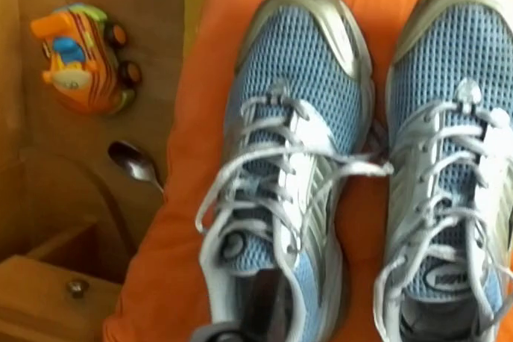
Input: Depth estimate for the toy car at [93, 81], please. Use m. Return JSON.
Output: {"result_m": 0.596}
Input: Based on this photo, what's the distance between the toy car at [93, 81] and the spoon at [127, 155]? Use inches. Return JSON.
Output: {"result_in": 4.0}
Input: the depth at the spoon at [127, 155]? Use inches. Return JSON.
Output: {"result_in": 26.2}
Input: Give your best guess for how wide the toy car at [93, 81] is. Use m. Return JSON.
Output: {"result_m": 0.093}
